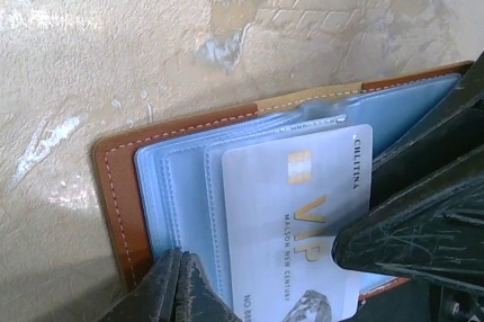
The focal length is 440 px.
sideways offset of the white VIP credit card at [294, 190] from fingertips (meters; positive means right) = 0.039
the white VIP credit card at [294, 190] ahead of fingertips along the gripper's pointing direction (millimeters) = 19
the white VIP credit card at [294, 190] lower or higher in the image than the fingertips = higher
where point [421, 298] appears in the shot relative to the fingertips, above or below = below
